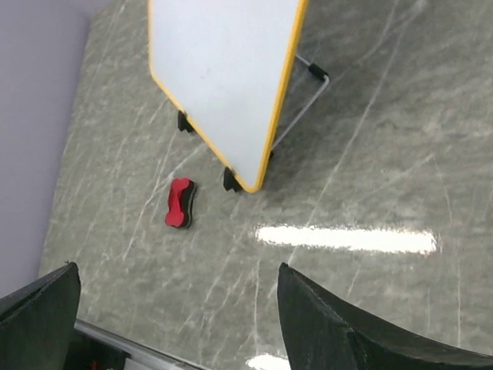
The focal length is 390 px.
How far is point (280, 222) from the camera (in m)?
0.467
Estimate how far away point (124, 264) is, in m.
0.662
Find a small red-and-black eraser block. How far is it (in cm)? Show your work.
Location: (181, 188)
Opposite edges: (177, 227), (183, 178)
Apparent size = sqrt((183 - 177)^2 + (227 - 178)^2) = 49 px
Real size ≈ 7.1 cm
Distance from the camera = focal length * real size / apparent size = 390 * 7.1 / 49 = 56.5 cm
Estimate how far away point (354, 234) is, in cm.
40.3
